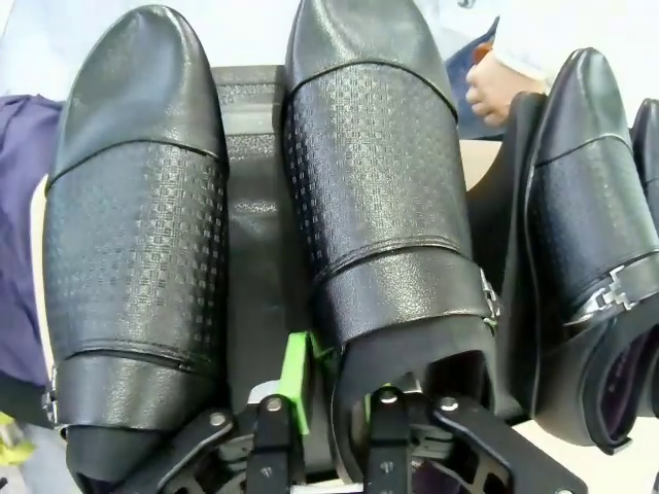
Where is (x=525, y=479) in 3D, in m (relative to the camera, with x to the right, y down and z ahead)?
(0.045, 0.052, 0.067)

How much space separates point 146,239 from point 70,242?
1.36 inches

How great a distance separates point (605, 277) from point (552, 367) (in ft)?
0.237

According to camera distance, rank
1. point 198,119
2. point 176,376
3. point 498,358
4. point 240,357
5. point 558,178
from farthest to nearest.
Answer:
point 498,358, point 558,178, point 240,357, point 198,119, point 176,376

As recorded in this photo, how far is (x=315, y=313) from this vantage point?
0.125 m

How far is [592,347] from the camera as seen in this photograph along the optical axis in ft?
0.555

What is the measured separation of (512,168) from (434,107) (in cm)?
10.2

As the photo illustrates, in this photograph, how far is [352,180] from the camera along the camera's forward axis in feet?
0.407

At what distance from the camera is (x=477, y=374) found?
120 millimetres

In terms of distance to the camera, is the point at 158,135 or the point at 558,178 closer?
the point at 158,135

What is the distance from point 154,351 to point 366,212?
0.280ft

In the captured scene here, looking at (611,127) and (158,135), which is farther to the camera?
(611,127)

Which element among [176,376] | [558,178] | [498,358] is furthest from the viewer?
[498,358]

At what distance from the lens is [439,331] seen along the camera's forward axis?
0.346ft

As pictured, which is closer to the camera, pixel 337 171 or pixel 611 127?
pixel 337 171

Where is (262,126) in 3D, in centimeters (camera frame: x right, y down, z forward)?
(-3.2, -6.0, 16.9)

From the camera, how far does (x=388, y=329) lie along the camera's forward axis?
0.350 feet

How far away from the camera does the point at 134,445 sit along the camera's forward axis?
0.100 metres

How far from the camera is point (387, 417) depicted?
96 mm

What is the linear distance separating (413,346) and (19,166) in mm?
490

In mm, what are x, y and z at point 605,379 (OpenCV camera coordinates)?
(157, 72, 165)

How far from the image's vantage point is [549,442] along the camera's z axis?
343mm

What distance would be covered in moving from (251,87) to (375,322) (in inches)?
5.02
